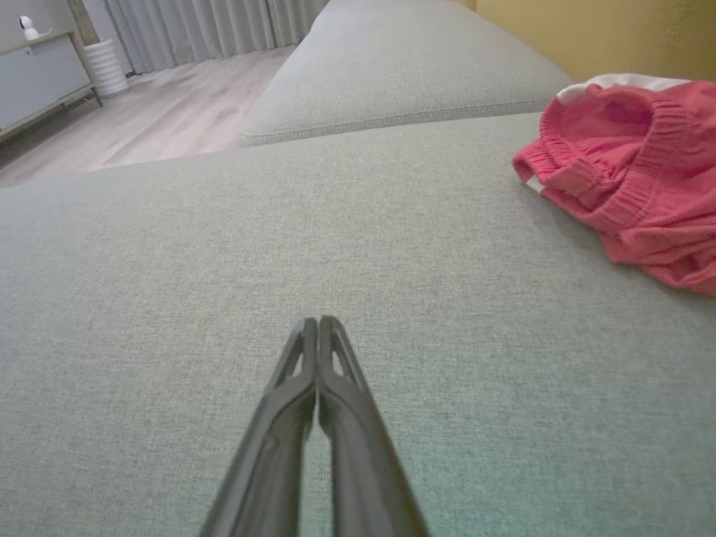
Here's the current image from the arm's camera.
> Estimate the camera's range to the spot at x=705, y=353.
approx. 0.174 metres
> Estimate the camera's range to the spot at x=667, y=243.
approx. 0.196 metres
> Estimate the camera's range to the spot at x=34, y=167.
approx. 1.732 metres
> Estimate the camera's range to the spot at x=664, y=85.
approx. 0.258 metres
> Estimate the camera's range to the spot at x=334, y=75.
approx. 0.678 metres
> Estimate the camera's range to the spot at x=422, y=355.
approx. 0.181 metres
